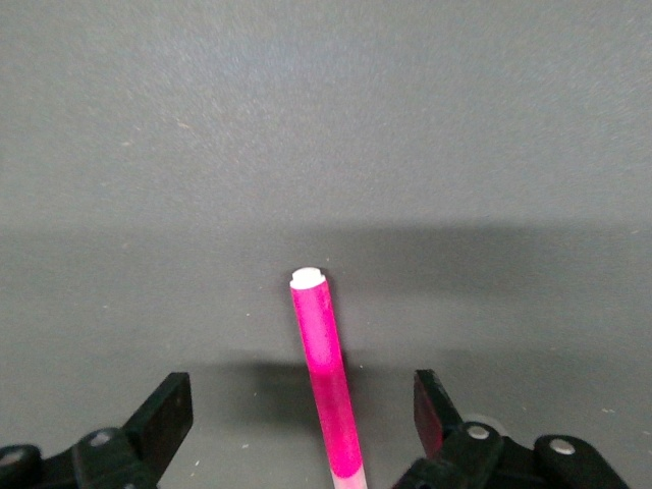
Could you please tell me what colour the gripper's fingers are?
Mostly black.
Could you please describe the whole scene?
A bright pink, pen-like stick with a white tip stands out against a plain grey surface. Two black gripper fingers with round metal fasteners reach in from the lower left and lower right. Soft shadows fall across the surface, which is dotted with a few small pale specks.
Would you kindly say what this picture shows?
The picture shows a slender marker-like object between the two open fingers of a gripper, over a plain surface.
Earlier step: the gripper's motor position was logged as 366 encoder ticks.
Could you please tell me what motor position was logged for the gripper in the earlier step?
366 encoder ticks.
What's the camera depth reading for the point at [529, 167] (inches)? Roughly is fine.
Approximately 6 inches
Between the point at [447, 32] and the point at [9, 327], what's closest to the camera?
The point at [447, 32]
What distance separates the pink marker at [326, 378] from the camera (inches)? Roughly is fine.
Approximately 7 inches
